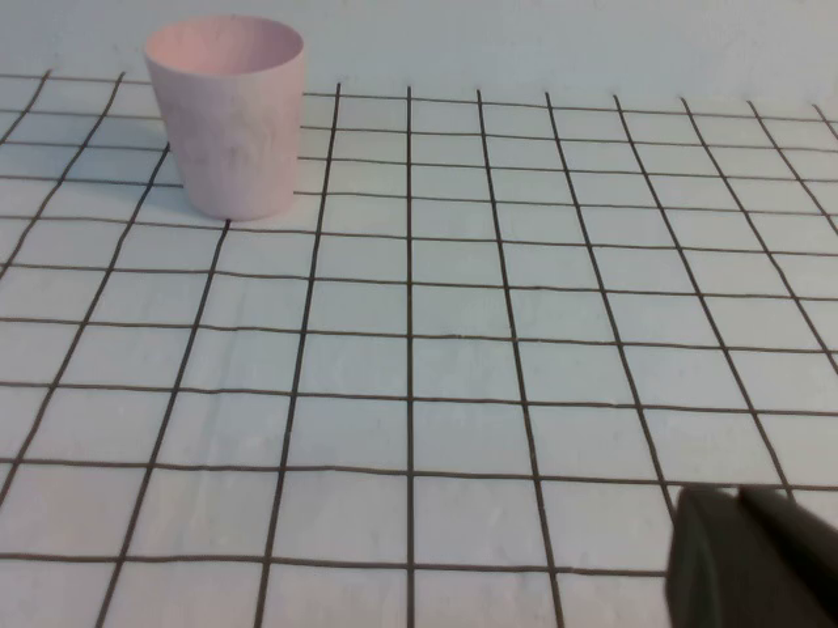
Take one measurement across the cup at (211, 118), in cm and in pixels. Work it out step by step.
True size ≈ 6.0 cm
Edge pixels: (163, 118), (300, 118)
Apparent size = 300 - 163 = 137 px
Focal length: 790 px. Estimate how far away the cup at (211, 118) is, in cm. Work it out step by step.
Depth = focal length · true size / apparent size = 790 · 6.0 / 137 = 34.6 cm
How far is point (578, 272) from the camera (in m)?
0.365
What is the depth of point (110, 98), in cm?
45.3
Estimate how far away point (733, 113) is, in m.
0.480
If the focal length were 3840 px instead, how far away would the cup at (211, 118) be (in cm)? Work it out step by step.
Depth = focal length · true size / apparent size = 3840 · 6.0 / 137 = 168.2 cm
